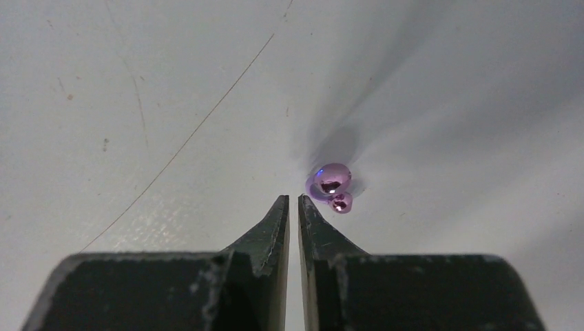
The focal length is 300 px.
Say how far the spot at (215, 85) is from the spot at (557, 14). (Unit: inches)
6.2
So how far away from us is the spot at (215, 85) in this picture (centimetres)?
13.9
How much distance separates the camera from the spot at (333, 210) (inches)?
6.8
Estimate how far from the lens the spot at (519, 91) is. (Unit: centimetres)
14.6
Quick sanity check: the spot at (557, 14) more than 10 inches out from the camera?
No.
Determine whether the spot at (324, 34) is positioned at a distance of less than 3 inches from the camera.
No.
